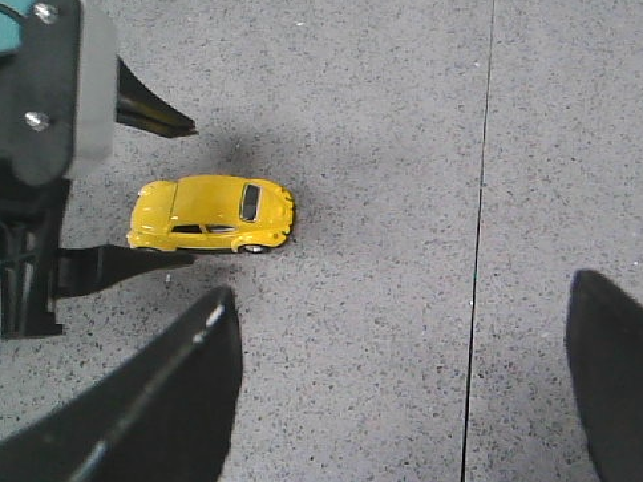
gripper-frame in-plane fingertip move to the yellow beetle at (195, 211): Left 12.9 cm; down 10.7 cm.
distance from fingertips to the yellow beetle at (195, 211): 31.6 cm.
